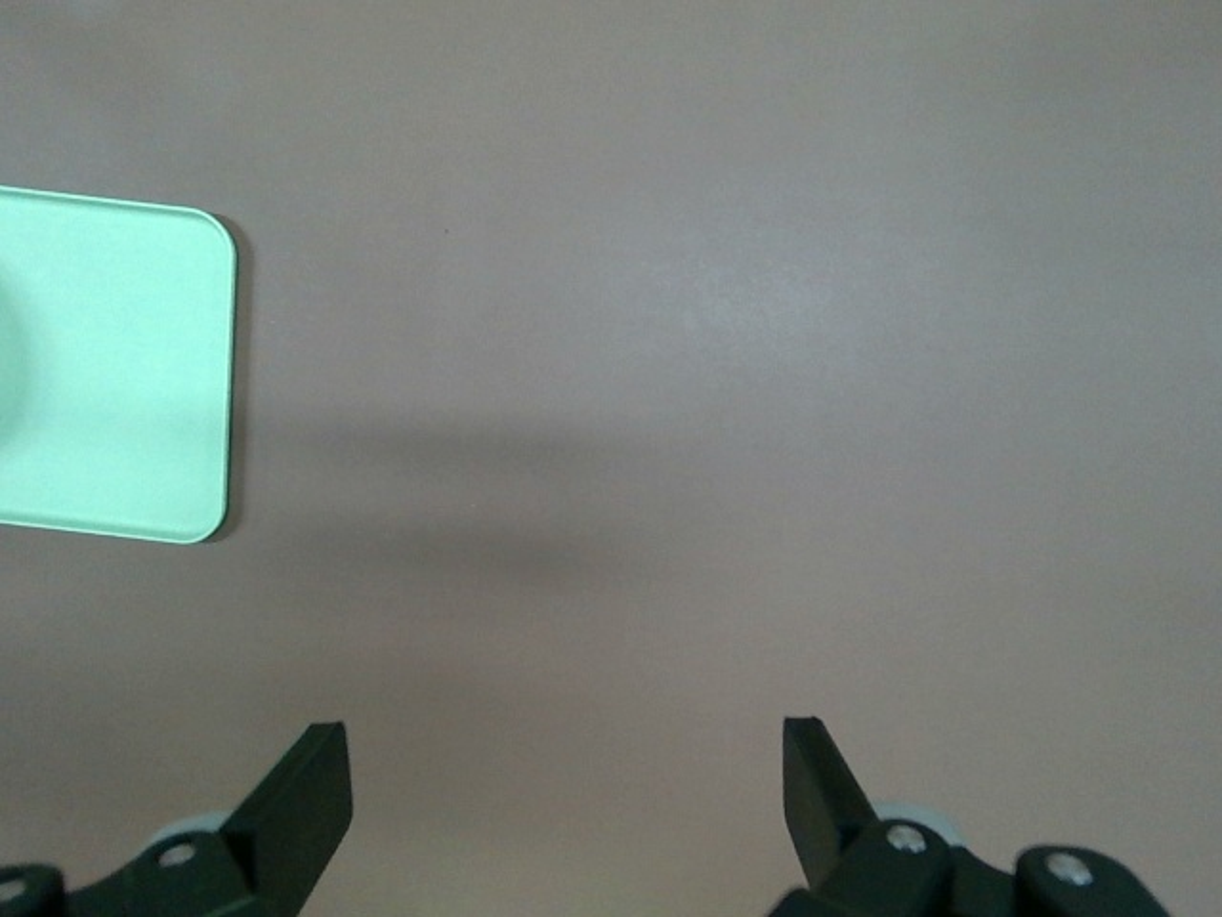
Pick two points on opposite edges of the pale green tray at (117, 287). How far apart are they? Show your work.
Physical size ≈ 26.6 cm
Edges: (105, 533), (119, 201)
Size in pixels = √((119 - 105)² + (533 - 201)²) = 332 px
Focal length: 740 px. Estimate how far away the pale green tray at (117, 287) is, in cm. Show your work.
Distance from the camera = focal length × physical size / size in pixels = 740 × 26.6 / 332 = 59.3 cm
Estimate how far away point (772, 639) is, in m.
0.61
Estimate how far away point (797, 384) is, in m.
0.58
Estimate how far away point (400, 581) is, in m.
0.61
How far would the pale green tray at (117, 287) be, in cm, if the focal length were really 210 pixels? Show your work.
Distance from the camera = focal length × physical size / size in pixels = 210 × 26.6 / 332 = 16.8 cm
